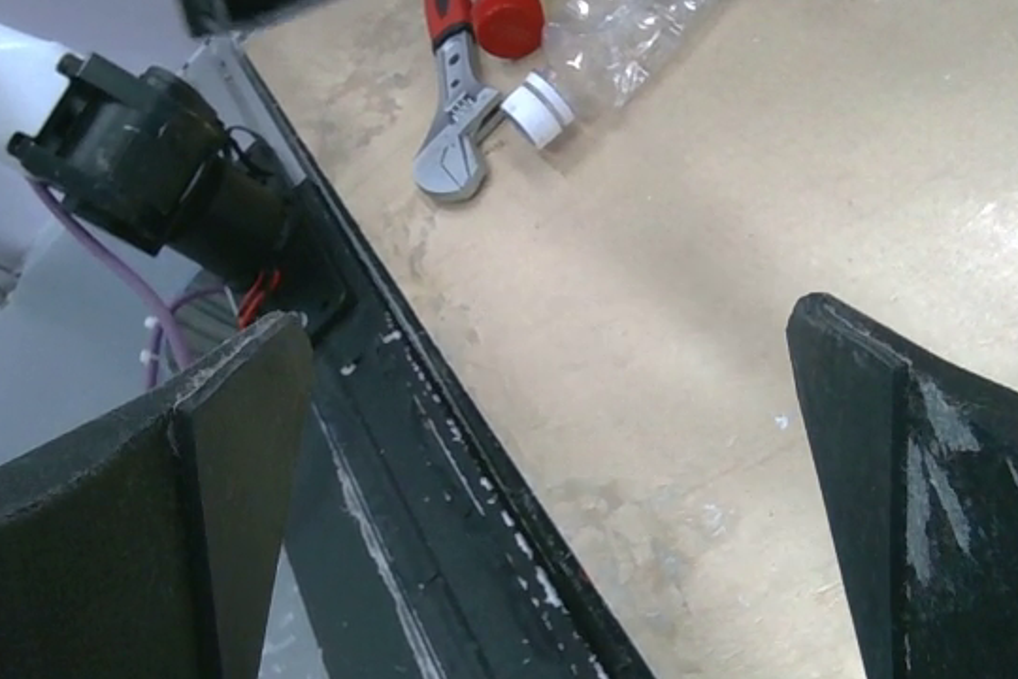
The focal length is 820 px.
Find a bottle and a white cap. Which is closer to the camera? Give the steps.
Bottle: at (509, 14), depth ~ 46.0 cm
White cap: at (538, 108), depth ~ 41.4 cm
Comparison: 41.4 < 46.0
Closer: white cap
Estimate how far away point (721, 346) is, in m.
0.343
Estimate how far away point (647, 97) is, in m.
0.436
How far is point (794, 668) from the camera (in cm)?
26.8
